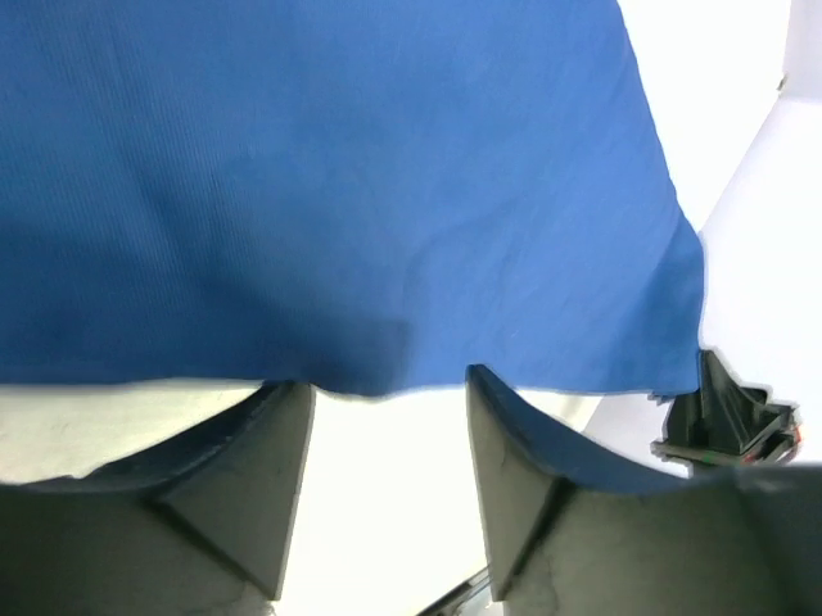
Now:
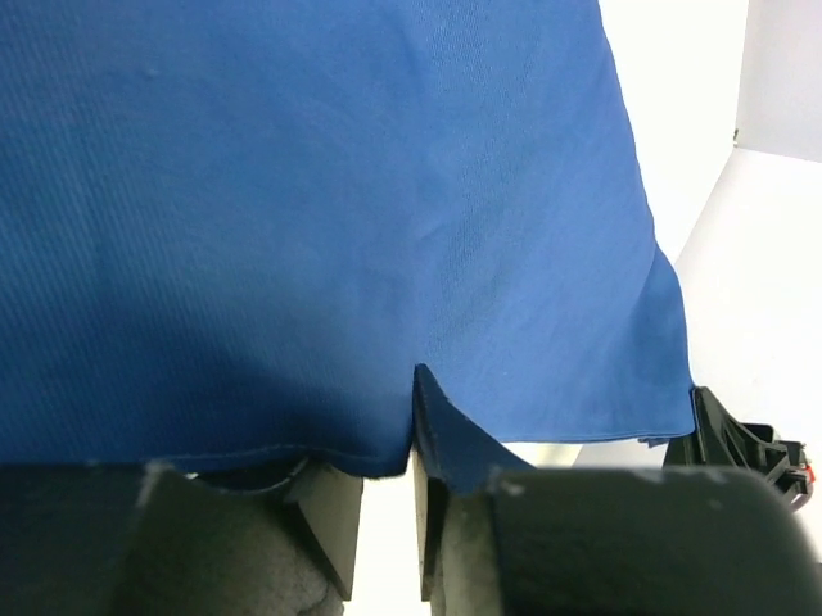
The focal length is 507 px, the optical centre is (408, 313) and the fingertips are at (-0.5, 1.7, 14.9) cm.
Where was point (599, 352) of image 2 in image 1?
[610, 315]
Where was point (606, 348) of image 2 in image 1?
[618, 312]
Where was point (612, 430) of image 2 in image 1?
[617, 385]
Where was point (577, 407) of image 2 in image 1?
[583, 363]
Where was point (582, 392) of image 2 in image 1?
[590, 350]
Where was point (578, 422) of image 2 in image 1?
[584, 377]
